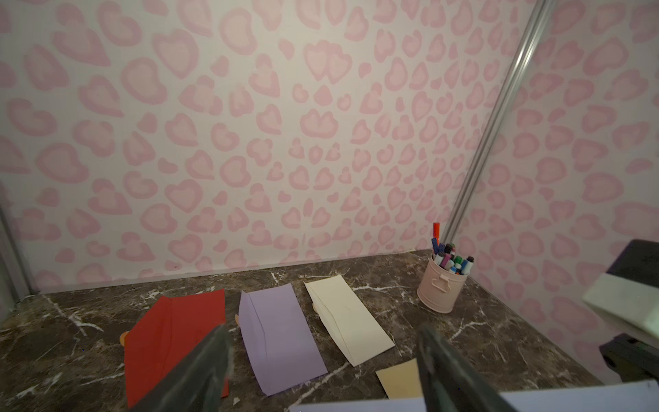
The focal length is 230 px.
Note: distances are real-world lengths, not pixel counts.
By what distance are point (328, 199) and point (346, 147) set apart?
145 millimetres

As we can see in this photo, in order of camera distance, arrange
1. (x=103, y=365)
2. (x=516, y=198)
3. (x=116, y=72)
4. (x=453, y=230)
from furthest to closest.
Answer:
1. (x=453, y=230)
2. (x=516, y=198)
3. (x=116, y=72)
4. (x=103, y=365)

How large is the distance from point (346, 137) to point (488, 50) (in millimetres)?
480

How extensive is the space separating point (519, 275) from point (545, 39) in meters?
0.65

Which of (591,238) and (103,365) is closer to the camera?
(103,365)

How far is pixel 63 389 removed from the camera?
333mm

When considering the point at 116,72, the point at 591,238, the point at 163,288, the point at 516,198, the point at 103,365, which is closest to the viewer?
the point at 103,365

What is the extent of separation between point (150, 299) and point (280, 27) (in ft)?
1.95

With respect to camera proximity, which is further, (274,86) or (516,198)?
(516,198)

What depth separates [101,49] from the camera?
38.6cm

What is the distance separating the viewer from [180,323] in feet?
1.47

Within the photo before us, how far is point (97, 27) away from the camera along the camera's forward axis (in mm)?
375

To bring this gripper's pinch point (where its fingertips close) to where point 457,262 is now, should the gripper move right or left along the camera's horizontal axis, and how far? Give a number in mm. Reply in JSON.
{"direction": "right", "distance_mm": 329}

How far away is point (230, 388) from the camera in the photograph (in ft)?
1.21

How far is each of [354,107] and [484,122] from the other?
492mm

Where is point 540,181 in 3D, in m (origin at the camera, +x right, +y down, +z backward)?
(0.633, -0.064, -0.666)

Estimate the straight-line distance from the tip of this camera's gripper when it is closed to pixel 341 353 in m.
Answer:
0.42

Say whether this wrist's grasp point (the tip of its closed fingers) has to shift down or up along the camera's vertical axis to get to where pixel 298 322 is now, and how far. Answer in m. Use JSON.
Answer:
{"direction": "down", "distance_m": 0.185}

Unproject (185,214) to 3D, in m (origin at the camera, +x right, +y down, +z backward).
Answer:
(-0.318, 0.021, -0.539)

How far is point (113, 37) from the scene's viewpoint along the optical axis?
1.263 ft

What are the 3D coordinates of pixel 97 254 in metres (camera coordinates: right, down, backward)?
(-0.492, 0.101, -0.504)

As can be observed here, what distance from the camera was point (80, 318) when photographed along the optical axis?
1.399ft

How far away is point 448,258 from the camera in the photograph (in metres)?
0.56

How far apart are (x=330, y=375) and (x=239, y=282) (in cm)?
28.9

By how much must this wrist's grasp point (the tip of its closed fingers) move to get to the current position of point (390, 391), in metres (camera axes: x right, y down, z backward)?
(0.120, 0.256, -0.310)

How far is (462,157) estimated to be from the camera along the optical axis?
31.06 inches

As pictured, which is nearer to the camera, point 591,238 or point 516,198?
point 591,238
